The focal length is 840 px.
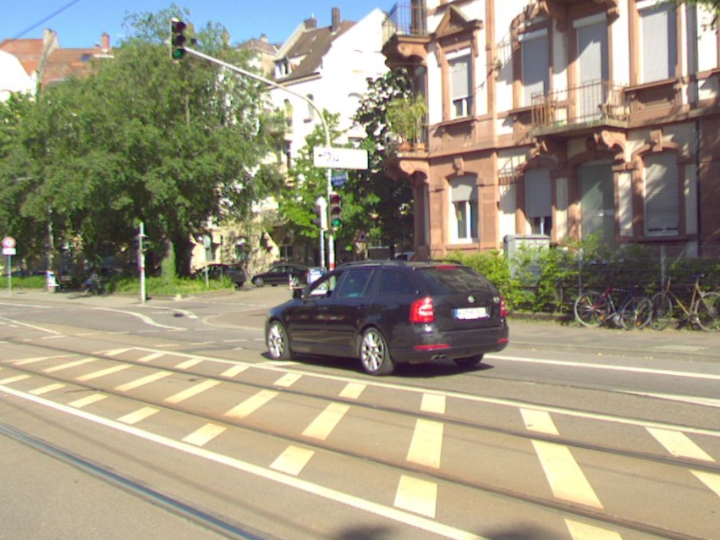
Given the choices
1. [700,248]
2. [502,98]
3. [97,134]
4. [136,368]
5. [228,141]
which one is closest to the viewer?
[136,368]

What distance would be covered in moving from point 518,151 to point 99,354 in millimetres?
12557

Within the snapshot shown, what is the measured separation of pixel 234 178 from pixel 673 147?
24.0 meters

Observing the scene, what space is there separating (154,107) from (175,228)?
294 inches

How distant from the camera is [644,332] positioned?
15193 mm

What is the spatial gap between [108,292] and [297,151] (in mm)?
26330

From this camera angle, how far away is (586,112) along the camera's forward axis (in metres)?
22.1

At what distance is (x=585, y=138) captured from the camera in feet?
69.7

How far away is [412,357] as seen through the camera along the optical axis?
402 inches

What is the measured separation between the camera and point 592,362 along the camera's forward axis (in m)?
12.5

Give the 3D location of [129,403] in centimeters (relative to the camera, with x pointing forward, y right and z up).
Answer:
(1054, -274, -155)

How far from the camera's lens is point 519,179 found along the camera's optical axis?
78.5 ft

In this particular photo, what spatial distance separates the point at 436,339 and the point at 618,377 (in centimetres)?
260

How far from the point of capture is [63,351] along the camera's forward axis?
18.3m

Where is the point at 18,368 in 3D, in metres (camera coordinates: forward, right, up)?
(15.37, -5.84, -1.65)

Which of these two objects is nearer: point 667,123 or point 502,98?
point 667,123

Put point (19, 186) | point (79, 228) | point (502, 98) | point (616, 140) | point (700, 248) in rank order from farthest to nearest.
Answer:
point (19, 186)
point (79, 228)
point (502, 98)
point (616, 140)
point (700, 248)

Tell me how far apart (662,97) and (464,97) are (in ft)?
23.3

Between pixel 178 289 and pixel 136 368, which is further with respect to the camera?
pixel 178 289

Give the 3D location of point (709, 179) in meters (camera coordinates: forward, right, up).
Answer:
(18.90, 8.16, 2.04)

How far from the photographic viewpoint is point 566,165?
22.5m

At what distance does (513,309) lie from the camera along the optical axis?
9.91m

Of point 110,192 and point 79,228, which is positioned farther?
point 79,228
